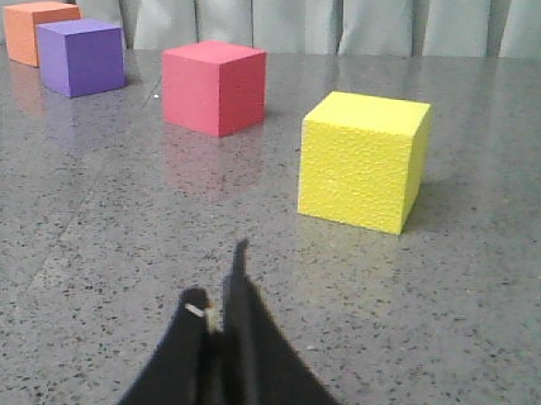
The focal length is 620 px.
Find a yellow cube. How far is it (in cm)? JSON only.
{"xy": [365, 160], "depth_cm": 33.7}
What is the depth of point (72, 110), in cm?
54.8
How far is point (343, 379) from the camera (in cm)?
24.1
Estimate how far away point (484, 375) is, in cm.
24.4
